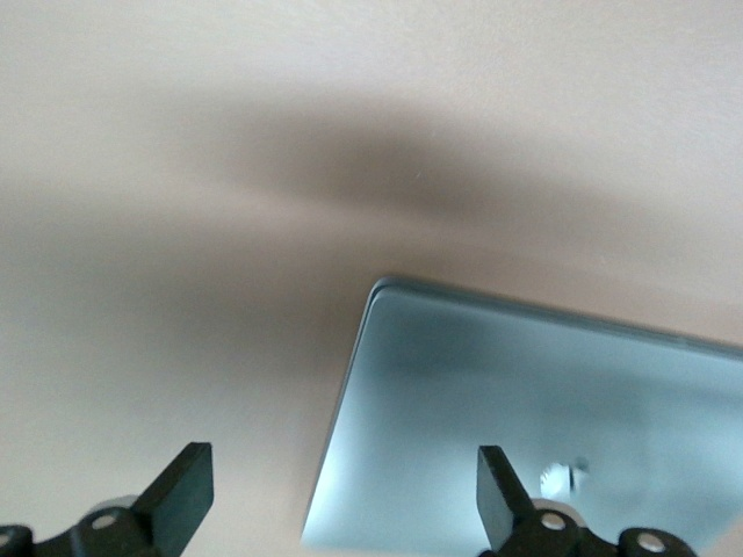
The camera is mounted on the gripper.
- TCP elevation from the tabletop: 86 millimetres
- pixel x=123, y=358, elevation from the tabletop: 0 millimetres
